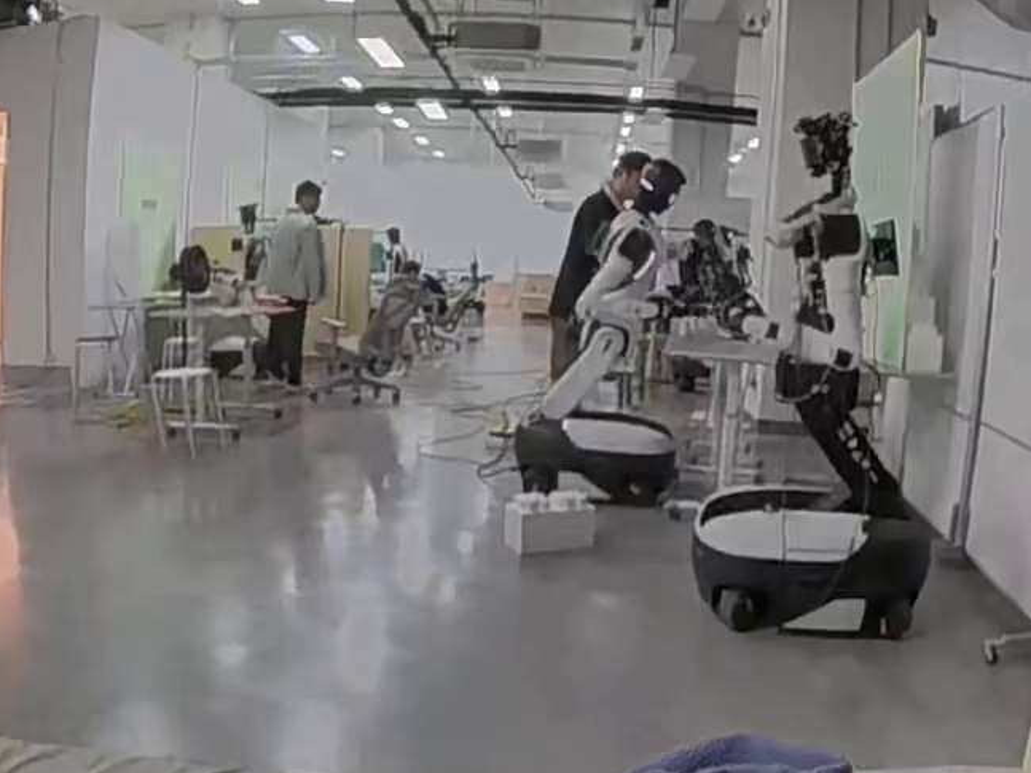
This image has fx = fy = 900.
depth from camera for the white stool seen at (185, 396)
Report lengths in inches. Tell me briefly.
Approximately 188.9 in.
